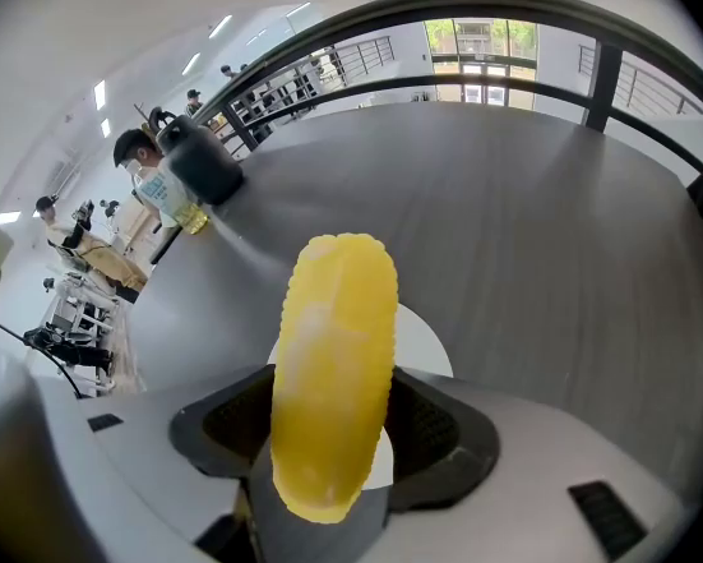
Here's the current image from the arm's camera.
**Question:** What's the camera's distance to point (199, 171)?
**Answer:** approx. 347 millimeters

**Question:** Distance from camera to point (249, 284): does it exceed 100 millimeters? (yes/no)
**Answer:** yes

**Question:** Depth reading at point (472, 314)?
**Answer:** approx. 152 millimeters

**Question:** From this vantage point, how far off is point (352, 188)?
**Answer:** approx. 276 millimeters

